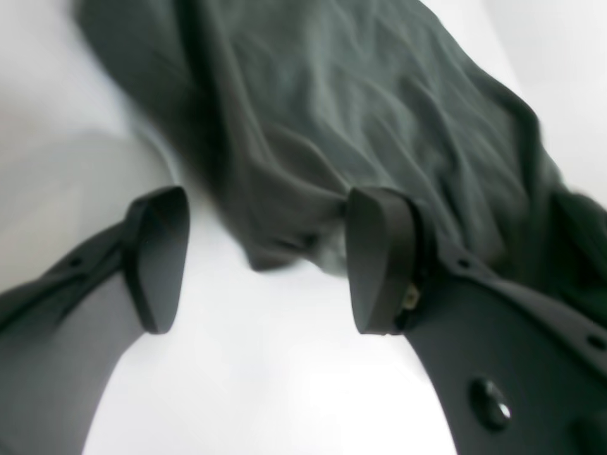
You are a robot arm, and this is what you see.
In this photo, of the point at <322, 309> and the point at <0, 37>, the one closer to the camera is the point at <0, 37>.
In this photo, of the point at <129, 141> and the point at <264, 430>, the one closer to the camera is the point at <129, 141>.
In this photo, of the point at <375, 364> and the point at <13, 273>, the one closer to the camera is the point at <13, 273>.
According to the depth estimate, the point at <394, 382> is 8.5 in from the camera.
